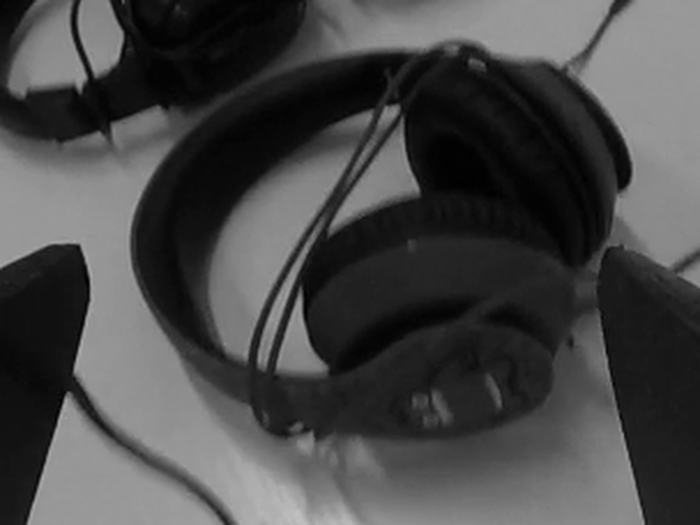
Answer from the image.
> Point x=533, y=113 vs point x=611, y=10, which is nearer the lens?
point x=533, y=113
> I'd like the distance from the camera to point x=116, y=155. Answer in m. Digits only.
0.433
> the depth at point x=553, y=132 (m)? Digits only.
0.291
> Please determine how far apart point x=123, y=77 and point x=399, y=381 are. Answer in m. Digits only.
0.214
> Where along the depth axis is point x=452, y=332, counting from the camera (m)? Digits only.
0.259
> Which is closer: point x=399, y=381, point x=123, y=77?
point x=399, y=381
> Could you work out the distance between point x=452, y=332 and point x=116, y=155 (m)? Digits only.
0.235
